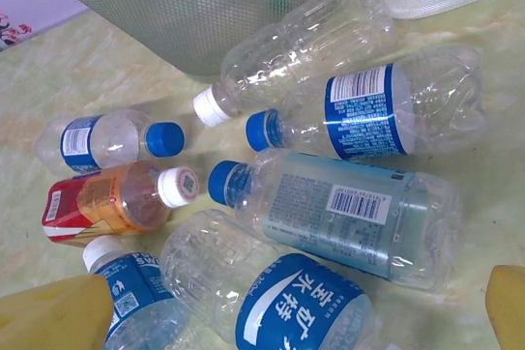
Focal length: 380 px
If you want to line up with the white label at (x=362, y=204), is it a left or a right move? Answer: right
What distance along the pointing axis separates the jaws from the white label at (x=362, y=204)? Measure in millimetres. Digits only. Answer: 91
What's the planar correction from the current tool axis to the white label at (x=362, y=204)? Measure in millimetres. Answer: right by 34; down by 37
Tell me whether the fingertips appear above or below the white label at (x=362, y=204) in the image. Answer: below
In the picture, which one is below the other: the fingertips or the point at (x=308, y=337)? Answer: the point at (x=308, y=337)
